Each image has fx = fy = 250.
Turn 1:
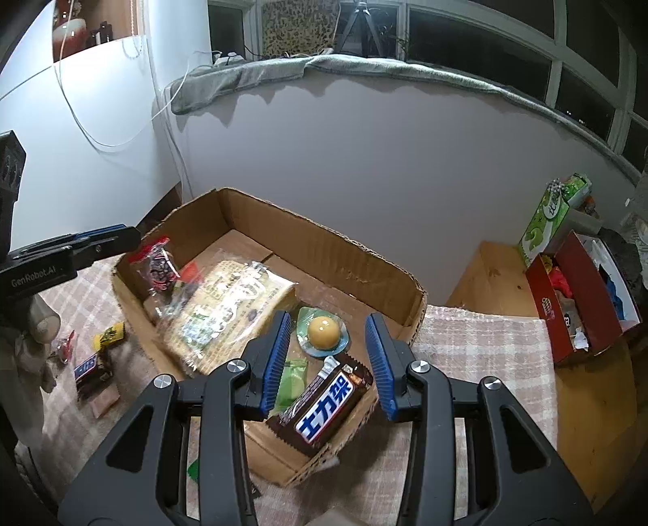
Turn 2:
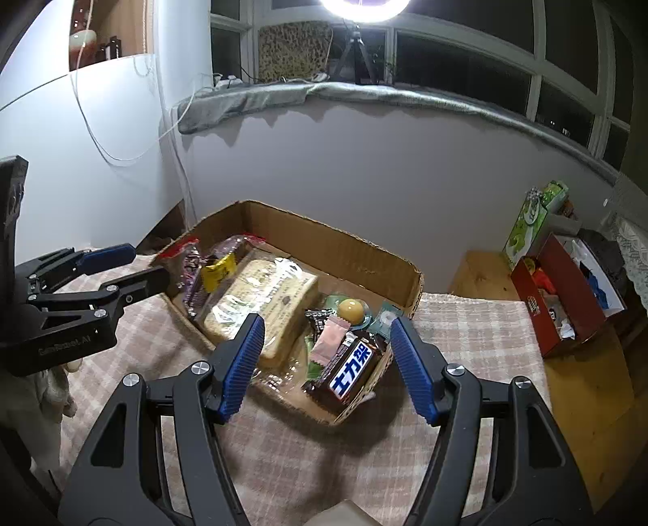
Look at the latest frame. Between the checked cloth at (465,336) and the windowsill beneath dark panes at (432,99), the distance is 52.4 centimeters.
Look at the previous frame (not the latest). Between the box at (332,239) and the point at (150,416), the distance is 18.4 centimeters.
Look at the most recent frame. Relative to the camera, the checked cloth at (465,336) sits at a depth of 23.4 centimeters.
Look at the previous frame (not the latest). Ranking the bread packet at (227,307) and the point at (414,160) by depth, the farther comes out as the point at (414,160).
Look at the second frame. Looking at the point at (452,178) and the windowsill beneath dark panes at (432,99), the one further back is the point at (452,178).
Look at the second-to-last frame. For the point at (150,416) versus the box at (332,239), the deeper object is the box at (332,239).
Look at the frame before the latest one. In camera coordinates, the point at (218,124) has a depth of 55.0 centimeters.
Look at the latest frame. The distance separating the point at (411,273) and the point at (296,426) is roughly 17.7 centimeters.
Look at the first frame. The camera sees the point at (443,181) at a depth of 54.5 centimeters.
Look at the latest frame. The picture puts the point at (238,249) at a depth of 28.4 centimeters.
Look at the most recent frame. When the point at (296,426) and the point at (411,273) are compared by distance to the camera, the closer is the point at (296,426).
